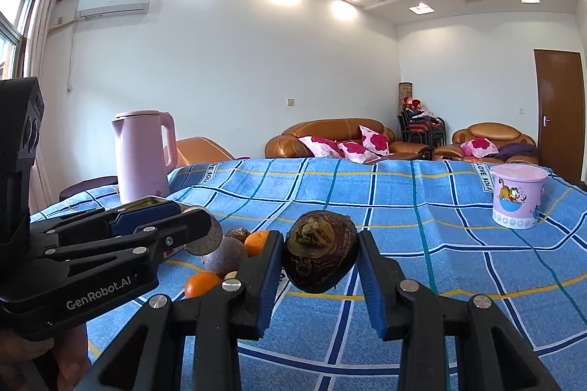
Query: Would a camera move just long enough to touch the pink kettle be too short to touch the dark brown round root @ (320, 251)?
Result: no
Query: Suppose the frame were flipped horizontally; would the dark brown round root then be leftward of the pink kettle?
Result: yes
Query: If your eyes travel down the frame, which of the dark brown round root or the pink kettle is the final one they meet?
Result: the dark brown round root
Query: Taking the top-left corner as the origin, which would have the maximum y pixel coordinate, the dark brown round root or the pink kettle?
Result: the dark brown round root
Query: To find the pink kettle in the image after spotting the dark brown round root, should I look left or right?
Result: left
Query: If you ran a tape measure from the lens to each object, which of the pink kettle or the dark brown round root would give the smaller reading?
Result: the dark brown round root
